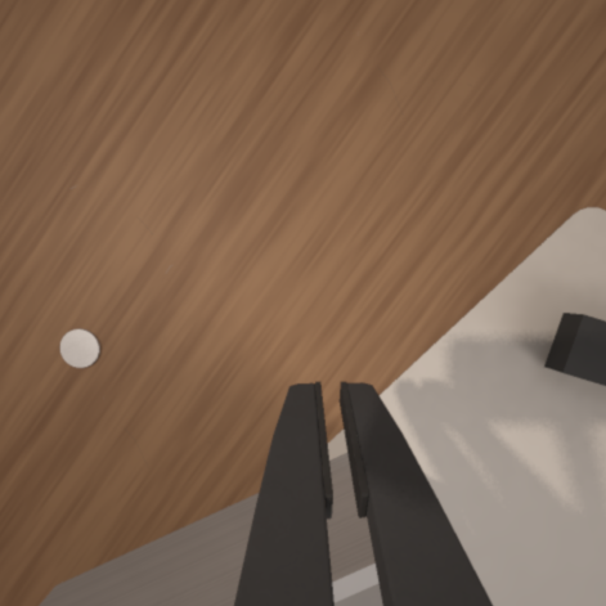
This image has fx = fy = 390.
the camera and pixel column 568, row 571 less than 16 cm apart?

no

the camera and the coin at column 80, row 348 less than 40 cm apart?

yes

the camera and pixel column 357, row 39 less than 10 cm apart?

no

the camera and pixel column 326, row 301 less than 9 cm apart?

no

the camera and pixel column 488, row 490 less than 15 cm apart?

no

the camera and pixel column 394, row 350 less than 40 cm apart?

yes

